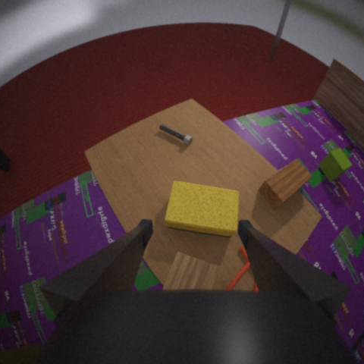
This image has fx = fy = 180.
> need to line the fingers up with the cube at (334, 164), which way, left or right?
right
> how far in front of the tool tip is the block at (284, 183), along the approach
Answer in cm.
12.6
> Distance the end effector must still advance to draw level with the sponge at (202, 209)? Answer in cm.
9.3
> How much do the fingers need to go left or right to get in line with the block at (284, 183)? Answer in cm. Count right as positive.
13.5
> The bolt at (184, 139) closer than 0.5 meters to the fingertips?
Yes
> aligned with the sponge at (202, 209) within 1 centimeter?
No
